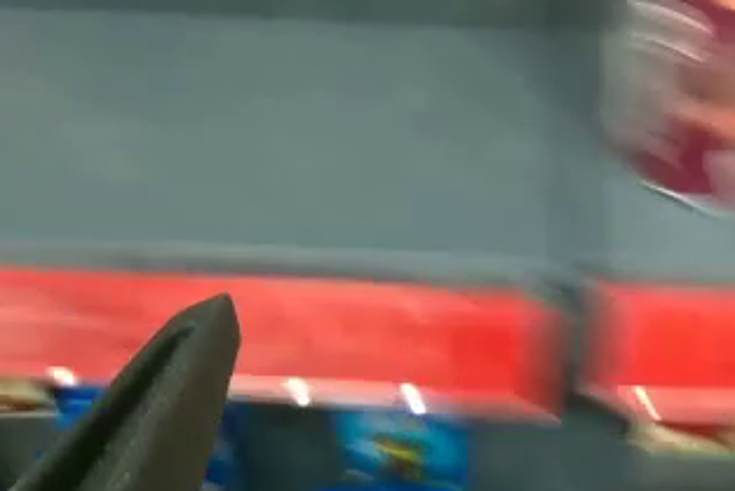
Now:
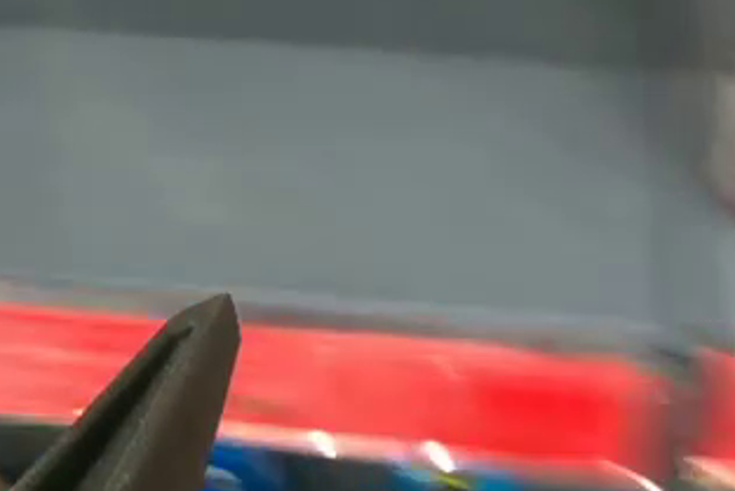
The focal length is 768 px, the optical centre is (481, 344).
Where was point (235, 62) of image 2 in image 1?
[154, 34]
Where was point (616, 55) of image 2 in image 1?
[520, 19]
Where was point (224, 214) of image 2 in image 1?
[141, 175]
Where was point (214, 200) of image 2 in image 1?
[132, 162]
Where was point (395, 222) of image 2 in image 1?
[306, 176]
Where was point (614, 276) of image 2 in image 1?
[511, 218]
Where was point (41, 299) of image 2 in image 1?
out of view
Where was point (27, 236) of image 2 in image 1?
out of view
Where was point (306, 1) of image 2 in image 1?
out of view
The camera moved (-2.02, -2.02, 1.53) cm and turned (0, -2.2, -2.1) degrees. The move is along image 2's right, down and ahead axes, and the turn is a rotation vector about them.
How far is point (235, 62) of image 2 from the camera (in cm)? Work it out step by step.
In image 1: (154, 34)
Lens distortion: small
With the camera's turn undone = (154, 34) rotated by (0, 2.2, 2.1) degrees = (200, 28)
Shift in x = 200 − 235 = -35 px
Pixels from centre = 200 − 481 = -281 px
Depth = (focal length × move right − pixels from centre × move ahead) ÷ shift = (768 × (-2.02) − (-281) × 1.53) ÷ (-35) = (-1551.36 − (-429.93)) ÷ (-35) = -1121.43 ÷ (-35) = 32.0 cm
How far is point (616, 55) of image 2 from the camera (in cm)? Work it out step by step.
In image 1: (520, 19)
Lens distortion: small
With the camera's turn undone = (520, 19) rotated by (0, 2.2, 2.1) degrees = (562, 20)
Shift in x = 562 − 616 = -54 px
Pixels from centre = 562 − 481 = 81 px
Depth = (focal length × move right − pixels from centre × move ahead) ÷ shift = (768 × (-2.02) − 81 × 1.53) ÷ (-54) = (-1551.36 − 123.93) ÷ (-54) = -1675.29 ÷ (-54) = 31.0 cm
